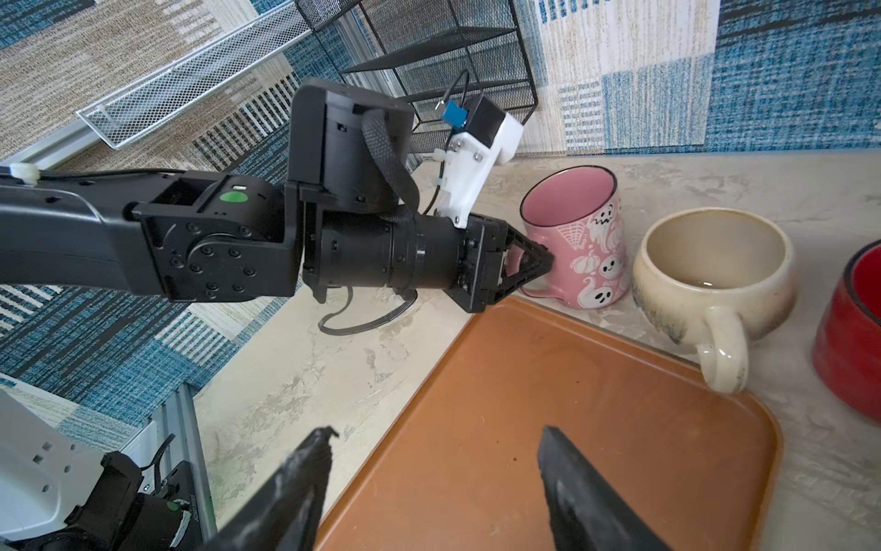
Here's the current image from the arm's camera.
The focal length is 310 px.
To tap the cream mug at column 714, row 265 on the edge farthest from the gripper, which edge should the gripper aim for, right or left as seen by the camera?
Right.
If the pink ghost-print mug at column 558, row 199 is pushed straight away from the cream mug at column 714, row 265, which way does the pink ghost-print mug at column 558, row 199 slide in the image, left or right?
Left.
